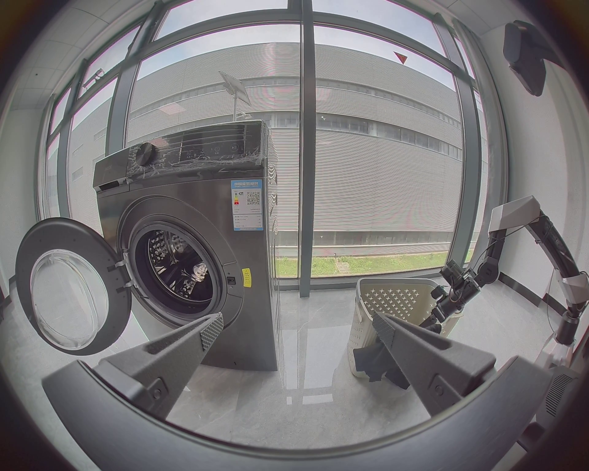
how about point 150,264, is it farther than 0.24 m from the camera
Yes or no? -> yes
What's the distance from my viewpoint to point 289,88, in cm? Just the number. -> 76.1
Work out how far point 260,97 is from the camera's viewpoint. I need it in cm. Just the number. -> 77.7
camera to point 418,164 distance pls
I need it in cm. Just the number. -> 94.0
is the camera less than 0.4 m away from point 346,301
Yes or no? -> no
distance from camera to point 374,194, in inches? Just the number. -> 39.5
